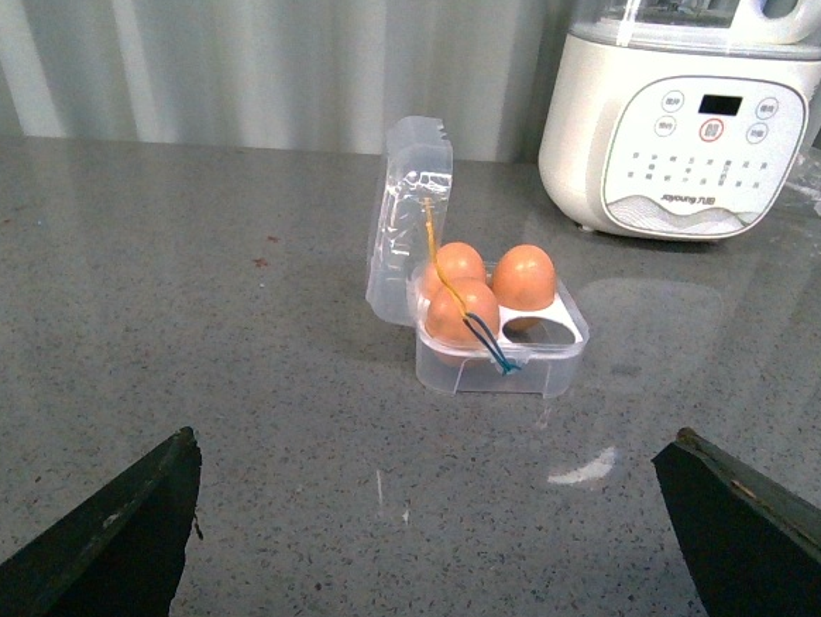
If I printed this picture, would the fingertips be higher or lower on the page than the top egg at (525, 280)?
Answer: lower
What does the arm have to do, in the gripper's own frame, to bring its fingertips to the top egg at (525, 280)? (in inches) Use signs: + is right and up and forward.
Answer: [3.2, -3.0, 9.3]
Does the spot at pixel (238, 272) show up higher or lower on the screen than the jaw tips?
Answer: higher
